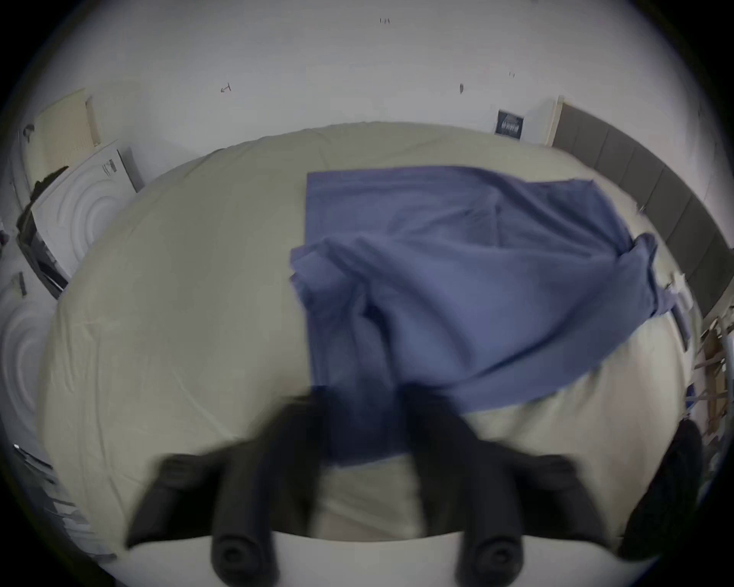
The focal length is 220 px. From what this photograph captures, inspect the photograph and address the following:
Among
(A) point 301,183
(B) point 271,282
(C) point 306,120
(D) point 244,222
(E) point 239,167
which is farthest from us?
(C) point 306,120

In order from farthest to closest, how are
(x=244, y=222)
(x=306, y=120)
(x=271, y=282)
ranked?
(x=306, y=120), (x=244, y=222), (x=271, y=282)

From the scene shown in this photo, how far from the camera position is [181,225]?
0.211 metres

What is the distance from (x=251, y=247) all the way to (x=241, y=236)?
2.6 centimetres

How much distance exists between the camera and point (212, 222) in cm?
21.0

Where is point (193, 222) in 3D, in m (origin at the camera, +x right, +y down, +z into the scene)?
(-0.227, -0.094, 0.213)

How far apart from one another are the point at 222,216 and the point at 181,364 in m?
0.183

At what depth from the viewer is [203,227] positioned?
20.4 cm

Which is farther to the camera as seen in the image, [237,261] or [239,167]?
[239,167]

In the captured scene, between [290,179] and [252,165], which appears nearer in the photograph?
[290,179]

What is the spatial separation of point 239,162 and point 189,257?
1.087ft

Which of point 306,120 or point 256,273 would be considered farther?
point 306,120

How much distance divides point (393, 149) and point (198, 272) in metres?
0.409

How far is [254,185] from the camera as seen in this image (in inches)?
10.68

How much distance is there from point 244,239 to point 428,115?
947 mm

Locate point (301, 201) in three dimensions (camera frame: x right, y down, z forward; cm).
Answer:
(-7.7, -10.9, 23.1)

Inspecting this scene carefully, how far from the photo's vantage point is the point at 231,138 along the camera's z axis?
2.178 feet

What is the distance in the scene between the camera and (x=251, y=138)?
2.263 feet

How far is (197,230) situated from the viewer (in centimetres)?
20.1

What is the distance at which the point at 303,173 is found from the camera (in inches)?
11.56

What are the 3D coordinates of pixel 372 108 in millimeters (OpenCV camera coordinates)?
(23, -753, 667)

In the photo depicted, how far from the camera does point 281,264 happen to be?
0.565 feet

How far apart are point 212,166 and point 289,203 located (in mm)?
385
